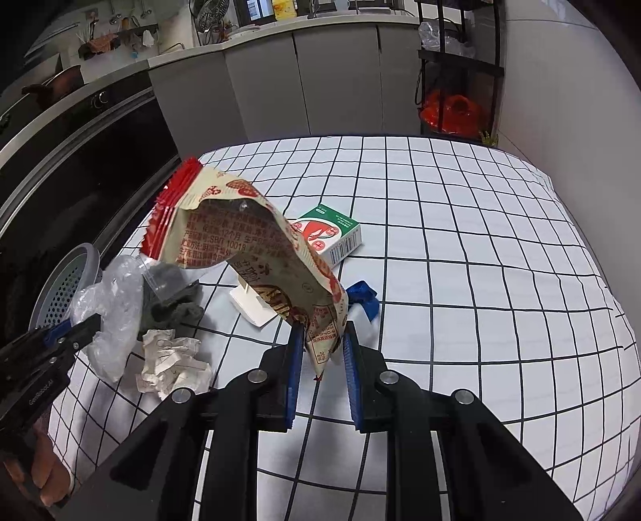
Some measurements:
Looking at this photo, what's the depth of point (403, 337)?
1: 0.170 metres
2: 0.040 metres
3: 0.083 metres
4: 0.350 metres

1: 0.170 metres

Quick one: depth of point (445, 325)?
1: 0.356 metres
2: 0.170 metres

2: 0.170 metres

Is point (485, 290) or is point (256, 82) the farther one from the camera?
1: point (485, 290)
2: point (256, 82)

2: point (256, 82)

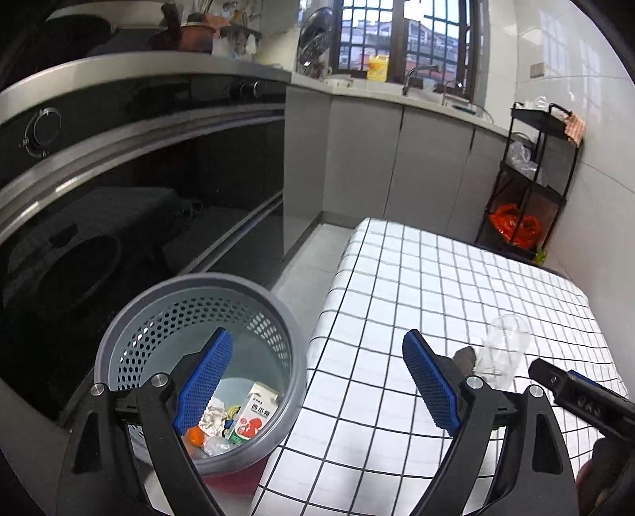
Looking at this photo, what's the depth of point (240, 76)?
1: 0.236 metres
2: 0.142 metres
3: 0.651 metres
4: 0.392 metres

4: 0.392 metres

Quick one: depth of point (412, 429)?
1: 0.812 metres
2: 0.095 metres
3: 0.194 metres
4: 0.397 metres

3: 0.194 metres

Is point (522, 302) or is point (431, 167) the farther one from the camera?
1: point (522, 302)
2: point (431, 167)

2: point (431, 167)

